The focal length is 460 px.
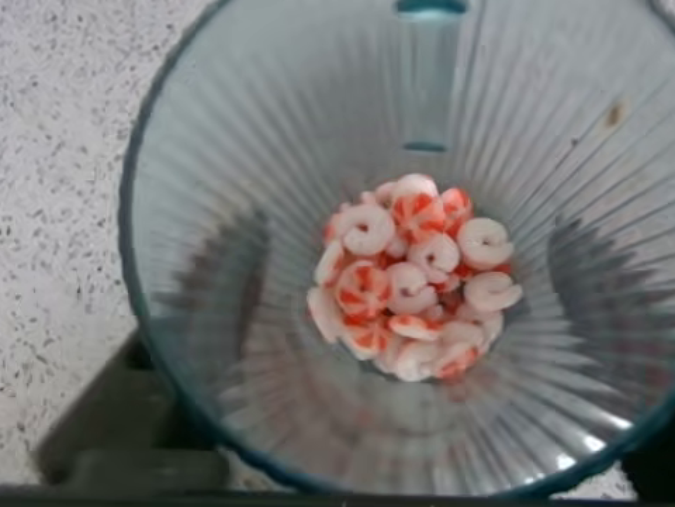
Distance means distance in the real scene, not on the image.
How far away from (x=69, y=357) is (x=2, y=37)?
0.156 metres

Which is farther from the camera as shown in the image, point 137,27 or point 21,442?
point 137,27

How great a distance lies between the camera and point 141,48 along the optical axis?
20.7 cm

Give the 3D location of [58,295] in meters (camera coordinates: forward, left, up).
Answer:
(0.189, 0.112, -0.017)

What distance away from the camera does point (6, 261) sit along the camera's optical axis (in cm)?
19.6

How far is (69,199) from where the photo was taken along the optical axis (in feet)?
0.647

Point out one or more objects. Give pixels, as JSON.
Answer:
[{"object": "cup", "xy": [432, 240]}]

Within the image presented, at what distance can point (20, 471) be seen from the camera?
0.580ft

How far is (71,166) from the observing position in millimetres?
200

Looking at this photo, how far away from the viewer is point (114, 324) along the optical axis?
0.182 m

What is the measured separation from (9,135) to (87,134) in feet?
0.125

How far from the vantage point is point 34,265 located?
0.194 meters

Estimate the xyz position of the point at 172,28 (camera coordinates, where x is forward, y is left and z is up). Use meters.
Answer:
(0.206, 0.073, 0.100)

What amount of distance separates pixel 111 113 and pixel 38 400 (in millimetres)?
120

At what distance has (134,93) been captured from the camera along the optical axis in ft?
0.665

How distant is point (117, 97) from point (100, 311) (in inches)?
3.66
